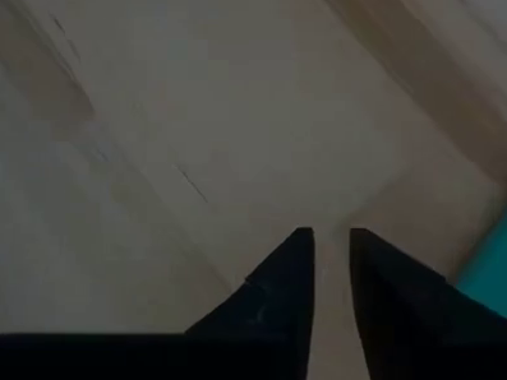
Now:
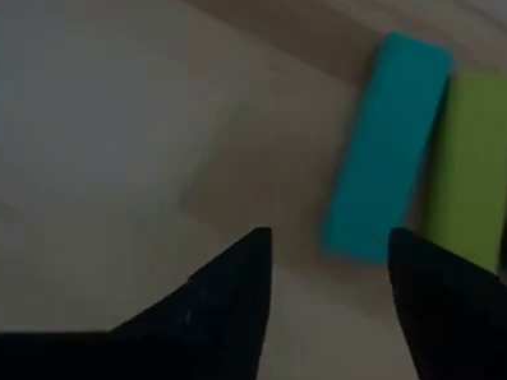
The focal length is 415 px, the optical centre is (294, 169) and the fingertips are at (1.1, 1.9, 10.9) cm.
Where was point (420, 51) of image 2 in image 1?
out of view
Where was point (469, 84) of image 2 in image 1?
out of view
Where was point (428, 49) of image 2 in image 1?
out of view
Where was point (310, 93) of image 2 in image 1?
[465, 181]
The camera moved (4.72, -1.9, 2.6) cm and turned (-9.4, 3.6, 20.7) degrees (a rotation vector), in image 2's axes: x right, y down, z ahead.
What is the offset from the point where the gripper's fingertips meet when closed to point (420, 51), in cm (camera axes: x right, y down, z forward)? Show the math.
Same point in image 1: out of view, so can't triangulate
Depth ≈ 13.2 cm
Right of the camera = (x - centre x) · depth / focal length = (420 - 294) · 13.2 / 415 = 4.0 cm
Down from the camera = (y - centre y) · depth / focal length = (51 - 169) · 13.2 / 415 = -3.8 cm
Offset = (right, down, depth) - fingertips = (4.0, -3.8, 13.2) - (1.1, 1.9, 10.9) = (2.9, -5.7, 2.3) cm
If I closed now, would that point be between the fingertips? no
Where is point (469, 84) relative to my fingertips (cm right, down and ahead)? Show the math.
Same point in image 1: out of view, so can't triangulate
Depth ≈ 13.3 cm
Right of the camera = (x - centre x) · depth / focal length = (469 - 294) · 13.3 / 415 = 5.6 cm
Down from the camera = (y - centre y) · depth / focal length = (84 - 169) · 13.3 / 415 = -2.7 cm
Offset = (right, down, depth) - fingertips = (5.6, -2.7, 13.3) - (1.1, 1.9, 10.9) = (4.5, -4.6, 2.4) cm
If I closed now, would that point be between the fingertips? no
